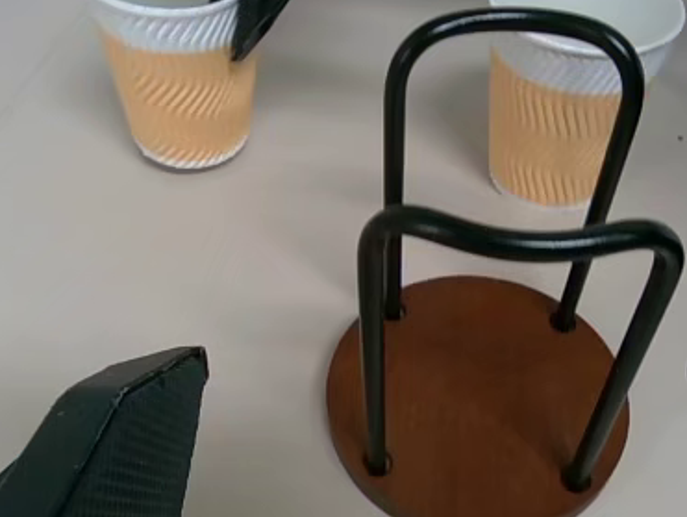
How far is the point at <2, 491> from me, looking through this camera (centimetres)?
6.4 cm.
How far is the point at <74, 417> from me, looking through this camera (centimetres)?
7.4 cm.
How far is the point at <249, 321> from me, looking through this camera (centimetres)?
28.6 cm.
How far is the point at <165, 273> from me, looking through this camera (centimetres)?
30.6 cm.
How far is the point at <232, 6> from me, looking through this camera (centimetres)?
28.8 cm.
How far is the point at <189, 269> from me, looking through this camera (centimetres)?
30.6 cm.
